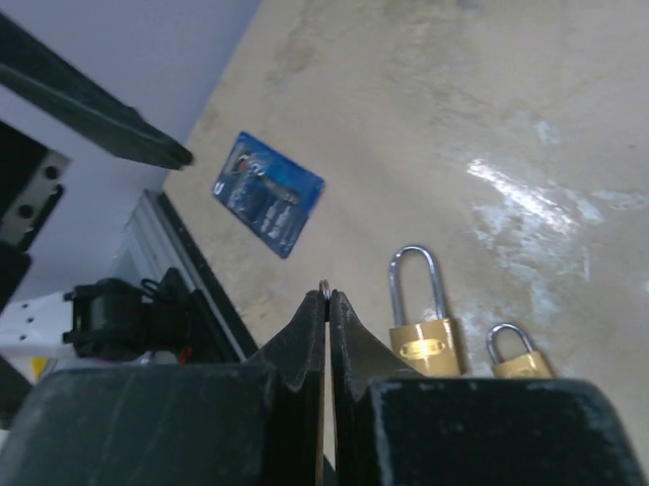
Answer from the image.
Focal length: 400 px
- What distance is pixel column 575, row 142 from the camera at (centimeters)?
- The camera is 29.2 cm from pixel column 575, row 142.
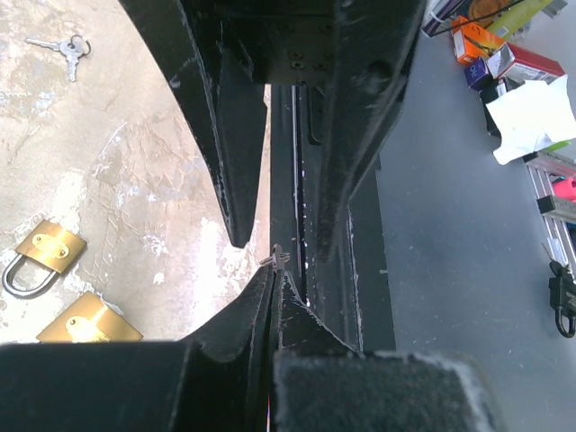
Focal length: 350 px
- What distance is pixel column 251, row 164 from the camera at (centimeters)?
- The camera is 15.4 cm from pixel column 251, row 164.
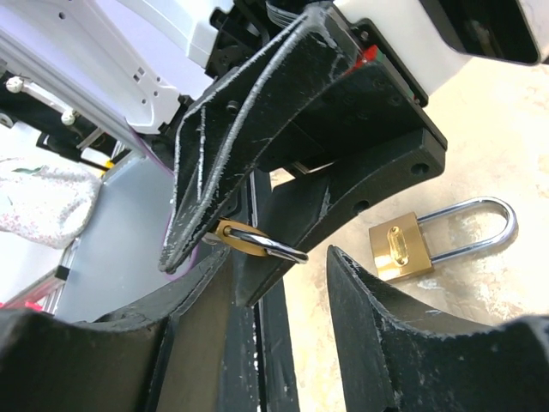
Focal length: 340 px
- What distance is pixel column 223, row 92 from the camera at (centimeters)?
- The camera is 15.0 cm from pixel column 223, row 92.
